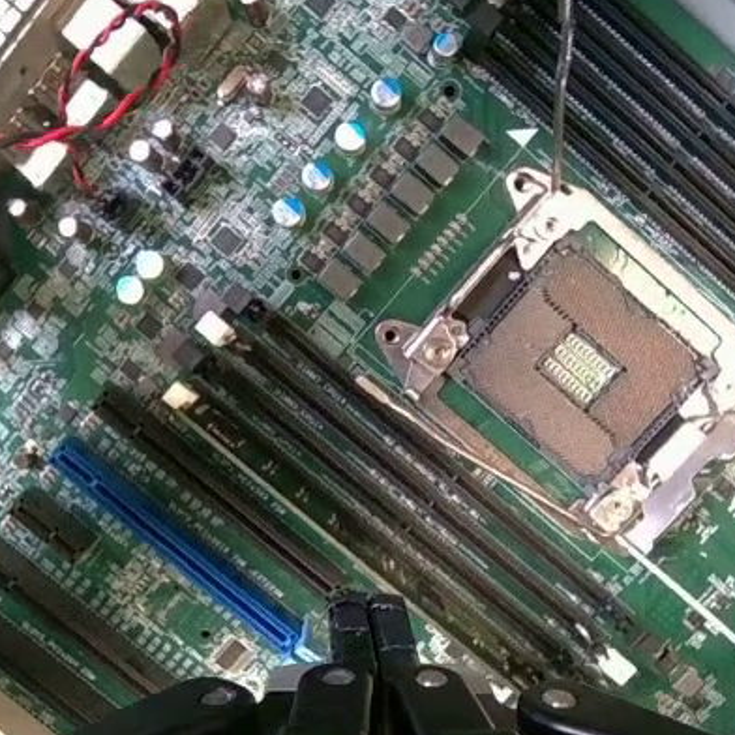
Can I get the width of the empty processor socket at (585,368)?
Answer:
Approximately 5.7 cm.
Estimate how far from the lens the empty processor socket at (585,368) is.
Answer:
Looks like 21.1 cm.
